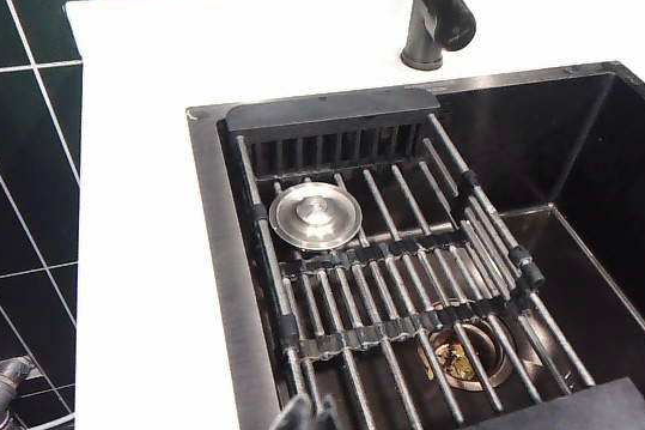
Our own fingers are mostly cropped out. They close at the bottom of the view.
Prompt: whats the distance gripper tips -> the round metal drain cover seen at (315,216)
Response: Around 41.0 centimeters.

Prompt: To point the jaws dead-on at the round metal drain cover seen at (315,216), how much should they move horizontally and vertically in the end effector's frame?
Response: Left 4.2 centimeters, down 17.5 centimeters.

